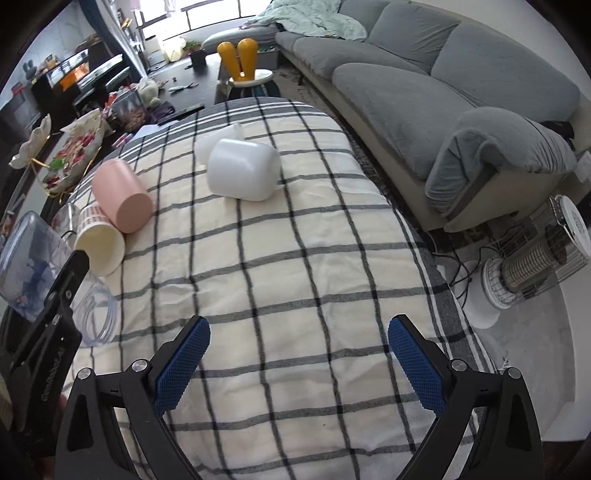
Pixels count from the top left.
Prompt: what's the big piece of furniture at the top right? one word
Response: Sofa

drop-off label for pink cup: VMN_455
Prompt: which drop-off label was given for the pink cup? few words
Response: Label VMN_455

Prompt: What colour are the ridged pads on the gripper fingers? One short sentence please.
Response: The ridged pads are blue.

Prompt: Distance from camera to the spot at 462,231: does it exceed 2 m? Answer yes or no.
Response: no

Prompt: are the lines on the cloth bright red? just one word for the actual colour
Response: Black

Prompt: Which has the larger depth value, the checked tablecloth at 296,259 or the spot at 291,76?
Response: the spot at 291,76

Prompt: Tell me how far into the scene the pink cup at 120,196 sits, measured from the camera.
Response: about 0.201 m

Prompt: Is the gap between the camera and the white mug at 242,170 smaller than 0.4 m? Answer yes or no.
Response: yes

